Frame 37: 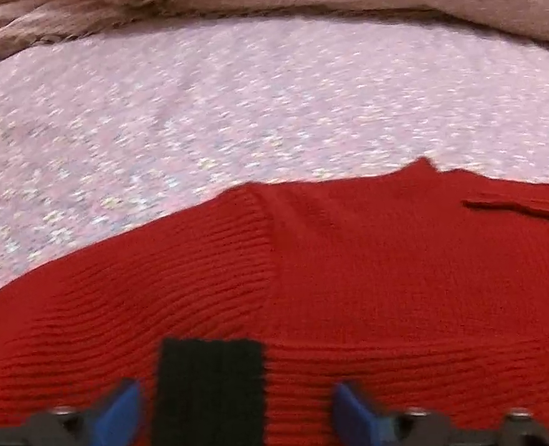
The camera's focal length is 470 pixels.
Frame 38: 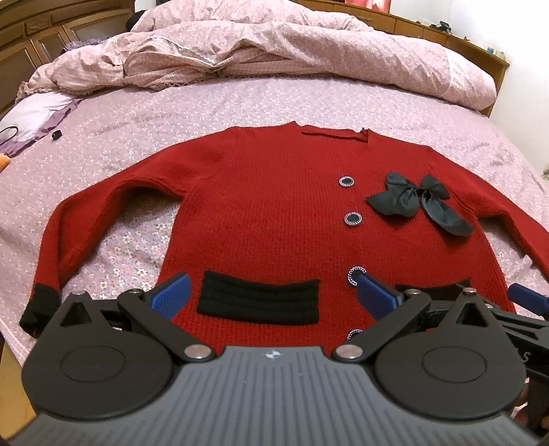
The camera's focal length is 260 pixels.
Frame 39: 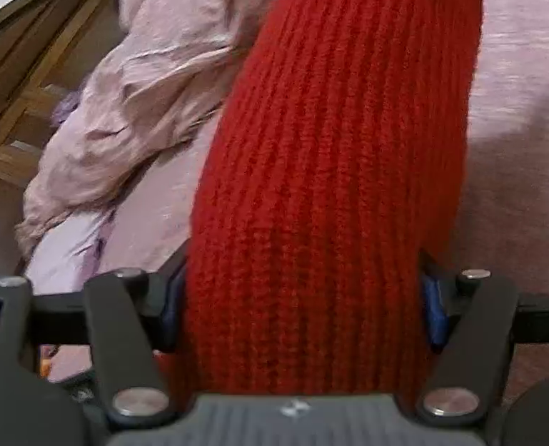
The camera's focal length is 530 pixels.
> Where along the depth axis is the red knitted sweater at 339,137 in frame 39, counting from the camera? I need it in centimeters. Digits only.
11.6
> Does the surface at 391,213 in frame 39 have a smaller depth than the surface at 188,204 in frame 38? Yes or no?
yes
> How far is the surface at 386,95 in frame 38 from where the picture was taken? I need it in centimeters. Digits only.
65.8
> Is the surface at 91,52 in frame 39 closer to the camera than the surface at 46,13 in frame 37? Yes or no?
no
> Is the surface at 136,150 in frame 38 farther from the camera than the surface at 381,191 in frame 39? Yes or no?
yes
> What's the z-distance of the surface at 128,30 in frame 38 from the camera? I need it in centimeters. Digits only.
98.7
